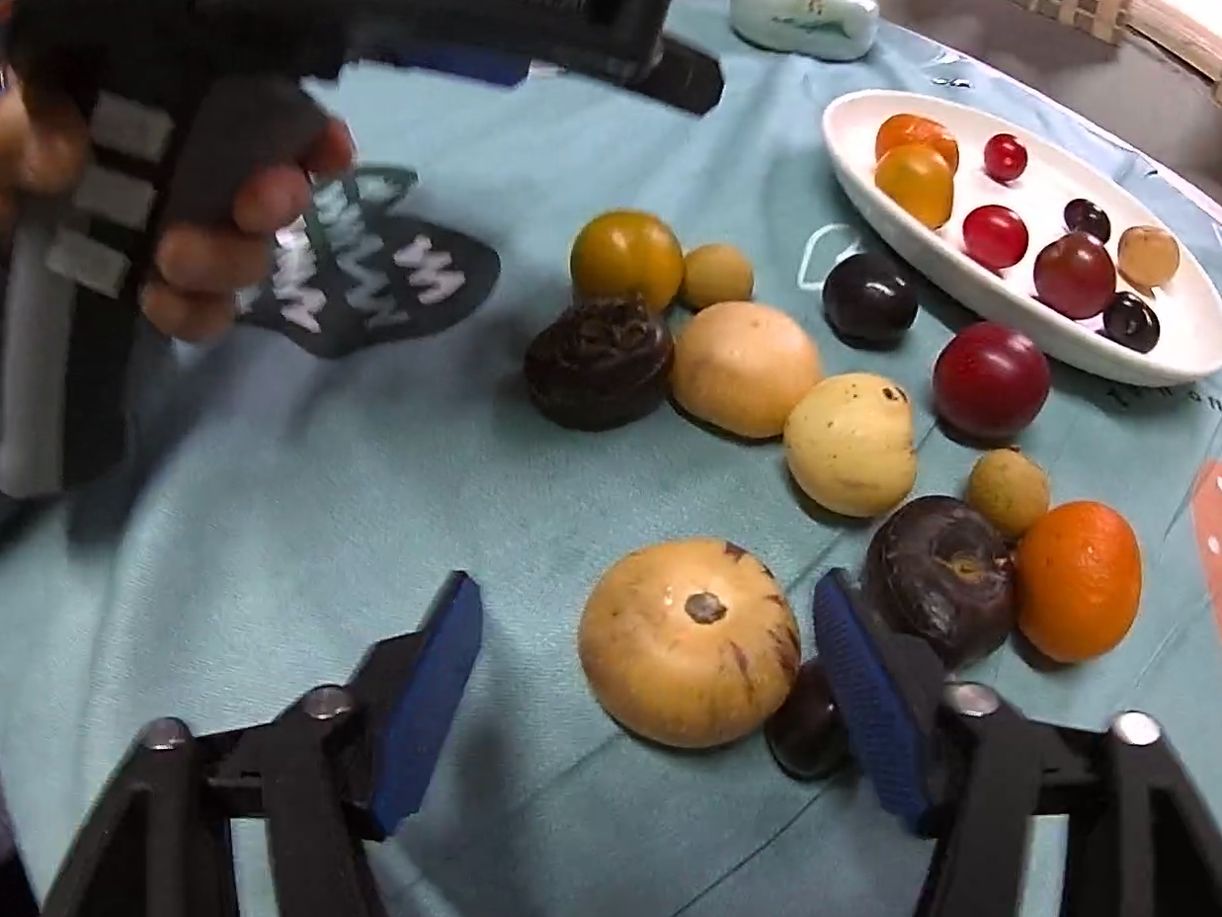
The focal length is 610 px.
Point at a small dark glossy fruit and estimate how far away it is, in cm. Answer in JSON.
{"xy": [808, 729], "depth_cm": 11.1}
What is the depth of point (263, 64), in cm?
8.0
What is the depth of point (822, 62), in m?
0.44
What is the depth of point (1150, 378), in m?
0.18
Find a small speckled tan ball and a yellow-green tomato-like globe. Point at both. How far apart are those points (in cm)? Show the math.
Small speckled tan ball: at (1008, 489), depth ≈ 15.3 cm
Yellow-green tomato-like globe: at (627, 260), depth ≈ 18.8 cm
Difference in the image plane ≈ 13.1 cm
Depth difference = 18.8 − 15.3 = 3.5 cm
Distance = √(difference in the image plane² + depth difference²) = √(13.1² + 3.5²) = 13.6 cm
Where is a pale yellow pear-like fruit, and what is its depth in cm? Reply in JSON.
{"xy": [850, 445], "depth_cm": 14.7}
